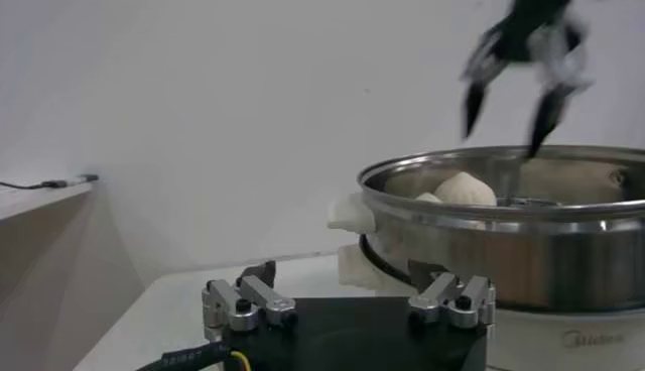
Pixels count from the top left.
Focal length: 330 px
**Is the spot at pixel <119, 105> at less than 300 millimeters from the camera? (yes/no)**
no

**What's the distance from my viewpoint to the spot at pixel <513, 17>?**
307 millimeters.

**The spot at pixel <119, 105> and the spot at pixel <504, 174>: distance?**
I'd say 652 millimeters.

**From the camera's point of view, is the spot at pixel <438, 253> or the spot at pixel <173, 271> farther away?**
The more distant is the spot at pixel <173, 271>.

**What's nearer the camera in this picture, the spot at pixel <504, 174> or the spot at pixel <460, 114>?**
the spot at pixel <504, 174>

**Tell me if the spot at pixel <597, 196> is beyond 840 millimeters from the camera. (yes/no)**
no

